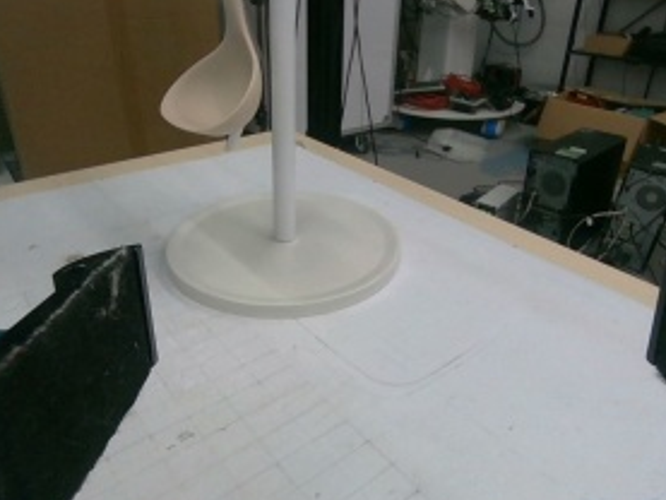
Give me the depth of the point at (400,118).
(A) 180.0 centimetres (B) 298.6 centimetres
(B) 298.6 centimetres

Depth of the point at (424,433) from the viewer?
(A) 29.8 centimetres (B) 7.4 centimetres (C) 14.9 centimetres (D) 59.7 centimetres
(A) 29.8 centimetres

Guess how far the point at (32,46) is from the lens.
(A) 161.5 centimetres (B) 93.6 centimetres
(A) 161.5 centimetres

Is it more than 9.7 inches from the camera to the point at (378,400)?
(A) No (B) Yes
(B) Yes

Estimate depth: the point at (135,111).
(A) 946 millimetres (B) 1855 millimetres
(B) 1855 millimetres

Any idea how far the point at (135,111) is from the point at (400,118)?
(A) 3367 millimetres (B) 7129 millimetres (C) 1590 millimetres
(C) 1590 millimetres

